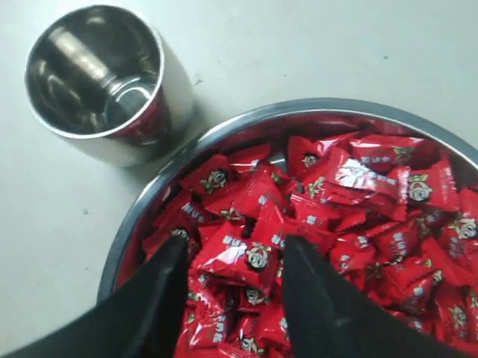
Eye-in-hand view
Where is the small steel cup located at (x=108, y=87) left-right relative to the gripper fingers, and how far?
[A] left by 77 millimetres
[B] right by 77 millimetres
A
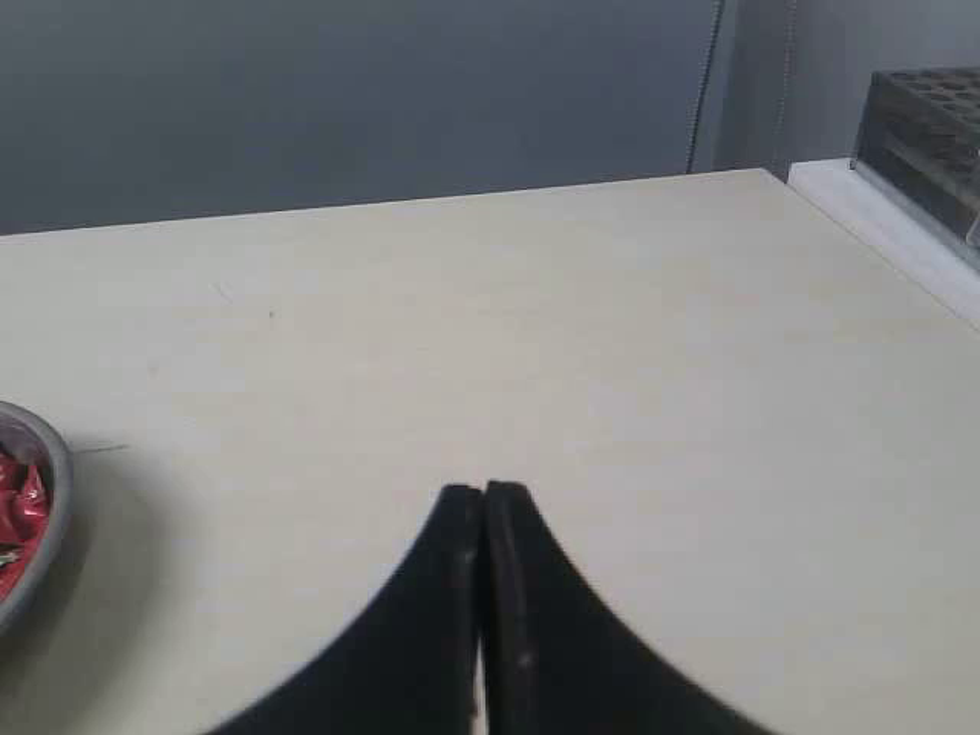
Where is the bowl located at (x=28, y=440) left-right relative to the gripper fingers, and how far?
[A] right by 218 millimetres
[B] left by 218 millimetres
B
